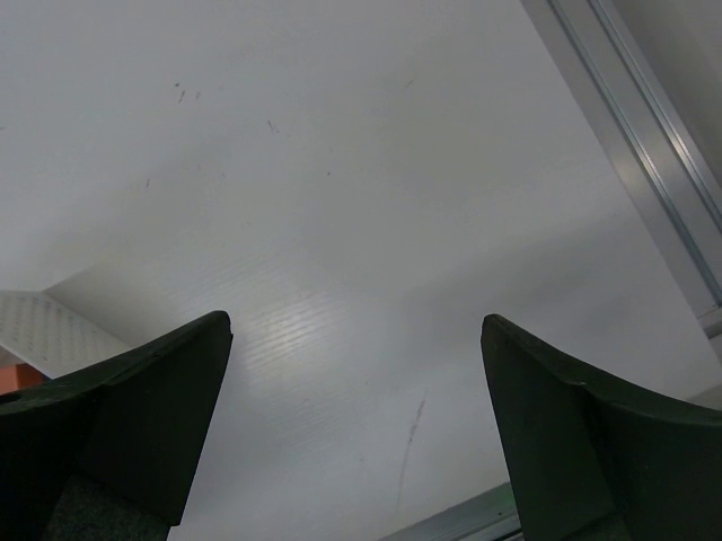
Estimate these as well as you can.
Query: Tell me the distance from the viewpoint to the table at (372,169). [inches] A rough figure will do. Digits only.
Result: 14
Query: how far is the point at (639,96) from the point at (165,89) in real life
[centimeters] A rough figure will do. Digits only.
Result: 41
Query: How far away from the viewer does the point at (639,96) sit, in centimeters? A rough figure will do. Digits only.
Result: 37
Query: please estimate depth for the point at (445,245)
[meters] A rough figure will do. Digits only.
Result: 0.35
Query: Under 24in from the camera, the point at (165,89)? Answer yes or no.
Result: yes
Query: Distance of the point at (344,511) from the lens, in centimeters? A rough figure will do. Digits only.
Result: 34
